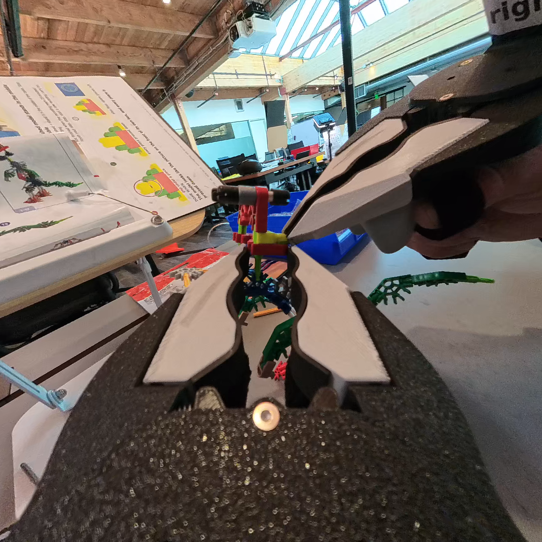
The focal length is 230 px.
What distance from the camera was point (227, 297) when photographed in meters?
0.091

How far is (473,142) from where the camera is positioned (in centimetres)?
9.5

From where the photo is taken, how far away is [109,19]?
11.038 feet

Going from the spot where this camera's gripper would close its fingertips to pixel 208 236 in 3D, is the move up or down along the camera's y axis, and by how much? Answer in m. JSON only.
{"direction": "up", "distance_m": 0.554}

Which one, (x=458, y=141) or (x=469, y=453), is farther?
(x=458, y=141)

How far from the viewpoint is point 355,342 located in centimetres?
7.3

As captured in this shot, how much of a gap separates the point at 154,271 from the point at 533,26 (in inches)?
84.46

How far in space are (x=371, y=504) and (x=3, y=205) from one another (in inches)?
12.83

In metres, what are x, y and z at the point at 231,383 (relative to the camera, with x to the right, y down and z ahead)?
(-0.013, 0.037, 0.074)

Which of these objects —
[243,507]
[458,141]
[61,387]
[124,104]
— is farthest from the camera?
[124,104]

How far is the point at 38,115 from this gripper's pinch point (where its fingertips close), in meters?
0.347

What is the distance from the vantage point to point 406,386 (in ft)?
0.200

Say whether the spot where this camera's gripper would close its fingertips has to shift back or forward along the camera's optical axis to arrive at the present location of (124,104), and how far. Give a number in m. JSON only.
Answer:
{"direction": "forward", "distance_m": 0.179}

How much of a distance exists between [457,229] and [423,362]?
0.096 m

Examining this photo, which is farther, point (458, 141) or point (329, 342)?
point (458, 141)

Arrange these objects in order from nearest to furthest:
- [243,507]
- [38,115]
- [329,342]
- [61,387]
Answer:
[243,507] → [329,342] → [38,115] → [61,387]

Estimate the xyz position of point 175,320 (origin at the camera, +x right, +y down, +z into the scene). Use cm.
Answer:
(-3.4, 1.8, 8.1)

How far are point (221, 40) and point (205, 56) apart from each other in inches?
24.55

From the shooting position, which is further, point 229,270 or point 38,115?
point 38,115

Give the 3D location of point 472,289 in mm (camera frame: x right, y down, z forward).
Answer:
(256, 24, 289)

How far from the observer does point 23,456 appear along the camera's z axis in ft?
0.748

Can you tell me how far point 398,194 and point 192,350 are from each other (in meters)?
0.111

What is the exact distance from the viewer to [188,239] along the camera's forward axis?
3892 millimetres

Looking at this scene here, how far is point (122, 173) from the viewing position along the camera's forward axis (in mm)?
272

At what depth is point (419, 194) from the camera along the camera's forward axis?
10.8cm

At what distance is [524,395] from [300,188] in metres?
3.296

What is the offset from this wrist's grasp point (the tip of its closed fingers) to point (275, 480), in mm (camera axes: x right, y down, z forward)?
(1, 54, -110)
